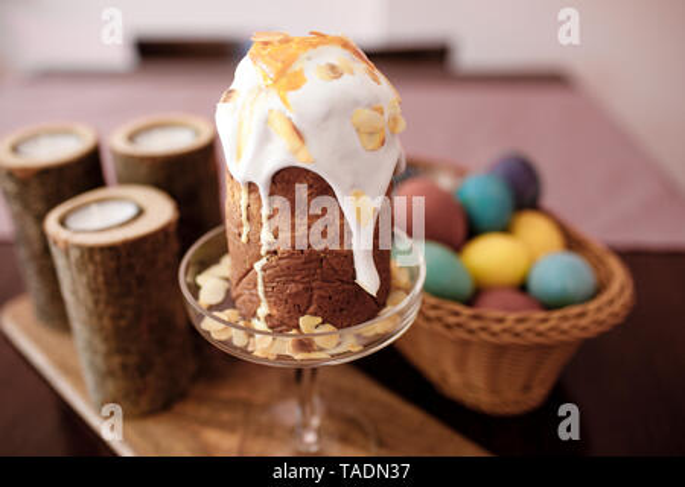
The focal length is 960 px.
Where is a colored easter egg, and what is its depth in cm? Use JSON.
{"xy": [433, 212], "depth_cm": 64.8}
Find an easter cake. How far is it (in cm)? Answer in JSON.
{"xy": [317, 154], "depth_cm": 47.0}
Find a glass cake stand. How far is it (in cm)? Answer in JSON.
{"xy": [300, 349], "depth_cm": 49.6}
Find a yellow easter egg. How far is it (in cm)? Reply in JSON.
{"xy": [497, 259], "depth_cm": 63.1}
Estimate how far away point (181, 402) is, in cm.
62.5
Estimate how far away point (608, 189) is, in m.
0.860
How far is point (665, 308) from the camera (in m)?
0.689
